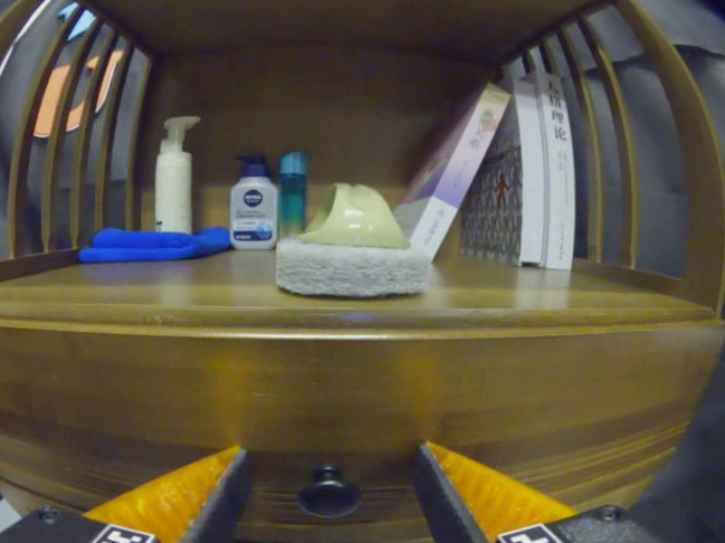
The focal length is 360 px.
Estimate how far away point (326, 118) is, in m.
0.42
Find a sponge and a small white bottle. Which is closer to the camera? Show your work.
Sponge: at (322, 269), depth: about 14.9 cm
Small white bottle: at (253, 191), depth: about 41.1 cm
Depths: 14.9 < 41.1
Closer to the camera: sponge
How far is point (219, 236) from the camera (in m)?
0.42
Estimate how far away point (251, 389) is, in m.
0.13
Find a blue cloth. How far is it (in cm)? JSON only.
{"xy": [118, 245], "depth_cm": 31.4}
